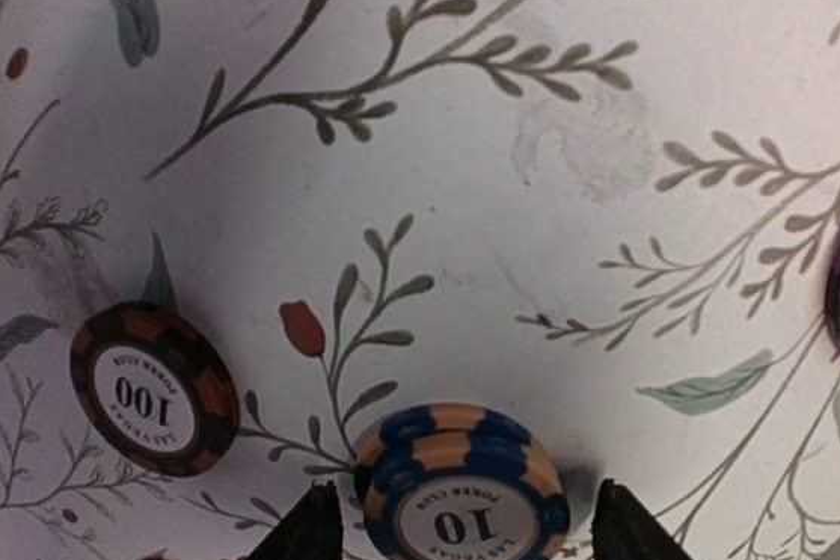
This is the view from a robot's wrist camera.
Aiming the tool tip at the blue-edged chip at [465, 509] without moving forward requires 0 millimeters left and 5 millimeters up.
